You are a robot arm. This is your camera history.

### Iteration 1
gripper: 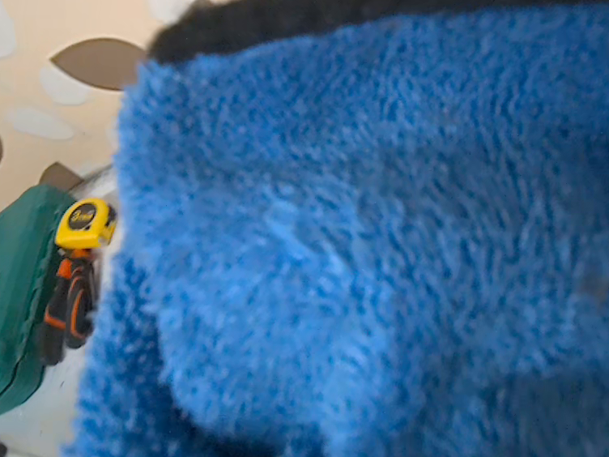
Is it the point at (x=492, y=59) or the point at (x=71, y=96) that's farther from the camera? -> The more distant is the point at (x=71, y=96).

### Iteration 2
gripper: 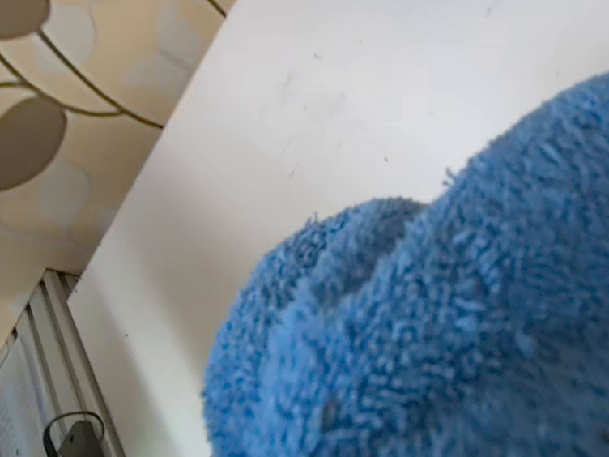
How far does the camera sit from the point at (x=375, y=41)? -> About 37 cm from the camera.
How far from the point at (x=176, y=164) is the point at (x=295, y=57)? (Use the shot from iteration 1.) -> 2 cm or so.
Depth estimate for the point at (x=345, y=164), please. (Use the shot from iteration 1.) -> Maybe 6 cm.
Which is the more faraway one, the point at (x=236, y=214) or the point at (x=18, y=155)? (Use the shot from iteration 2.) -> The point at (x=18, y=155) is further.
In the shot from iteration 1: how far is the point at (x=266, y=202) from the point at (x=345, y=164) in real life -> Close to 1 cm.
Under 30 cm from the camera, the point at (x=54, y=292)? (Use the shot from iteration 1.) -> No
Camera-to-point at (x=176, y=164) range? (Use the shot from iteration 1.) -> That's 7 cm.
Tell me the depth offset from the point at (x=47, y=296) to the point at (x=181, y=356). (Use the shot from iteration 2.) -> Roughly -21 cm.
